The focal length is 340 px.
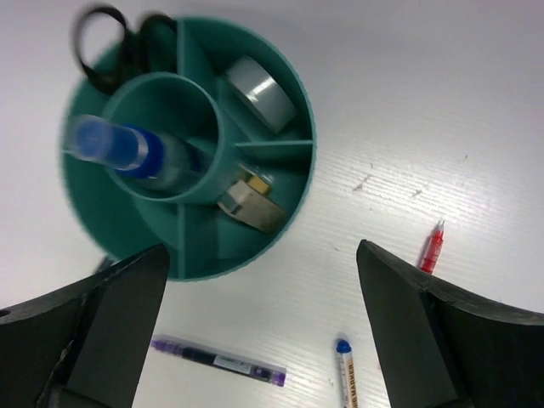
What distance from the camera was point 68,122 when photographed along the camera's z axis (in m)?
0.193

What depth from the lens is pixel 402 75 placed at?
0.258 meters

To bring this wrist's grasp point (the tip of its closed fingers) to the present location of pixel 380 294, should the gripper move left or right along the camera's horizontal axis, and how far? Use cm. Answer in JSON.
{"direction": "right", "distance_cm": 4.3}

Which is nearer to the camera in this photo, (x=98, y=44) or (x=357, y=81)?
(x=357, y=81)

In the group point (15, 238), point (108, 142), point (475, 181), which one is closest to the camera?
point (108, 142)

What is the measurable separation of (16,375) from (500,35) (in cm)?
32.9

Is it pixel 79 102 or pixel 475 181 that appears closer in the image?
pixel 79 102

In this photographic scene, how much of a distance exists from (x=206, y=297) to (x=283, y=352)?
75 millimetres

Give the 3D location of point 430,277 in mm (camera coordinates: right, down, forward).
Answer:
(47, 21, 101)

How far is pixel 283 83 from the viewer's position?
0.202m

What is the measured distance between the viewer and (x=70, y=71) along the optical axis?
0.962 feet

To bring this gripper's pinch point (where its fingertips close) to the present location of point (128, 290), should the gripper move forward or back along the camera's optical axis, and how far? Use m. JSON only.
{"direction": "back", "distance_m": 0.040}

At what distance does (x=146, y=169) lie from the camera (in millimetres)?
151

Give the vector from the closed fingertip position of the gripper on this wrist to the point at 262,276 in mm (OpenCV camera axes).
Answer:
(-4, 37, 120)

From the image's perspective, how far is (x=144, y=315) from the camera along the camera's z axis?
0.122 metres

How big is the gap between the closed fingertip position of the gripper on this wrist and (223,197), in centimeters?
6.4

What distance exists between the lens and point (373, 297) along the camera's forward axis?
126 mm

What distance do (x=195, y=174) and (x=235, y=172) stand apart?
22 millimetres

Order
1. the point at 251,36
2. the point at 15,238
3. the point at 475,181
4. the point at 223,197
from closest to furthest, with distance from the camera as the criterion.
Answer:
the point at 251,36 → the point at 223,197 → the point at 475,181 → the point at 15,238

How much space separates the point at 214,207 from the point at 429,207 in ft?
0.532

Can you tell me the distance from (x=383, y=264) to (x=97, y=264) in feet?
0.846

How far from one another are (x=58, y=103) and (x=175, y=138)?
19.3 cm

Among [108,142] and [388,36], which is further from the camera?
[388,36]

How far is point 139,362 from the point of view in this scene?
0.386 ft

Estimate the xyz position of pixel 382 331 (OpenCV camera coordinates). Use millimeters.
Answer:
(38, 44, 117)

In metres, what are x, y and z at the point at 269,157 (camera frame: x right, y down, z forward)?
(-0.002, -0.030, 0.209)

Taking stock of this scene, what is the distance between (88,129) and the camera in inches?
4.71
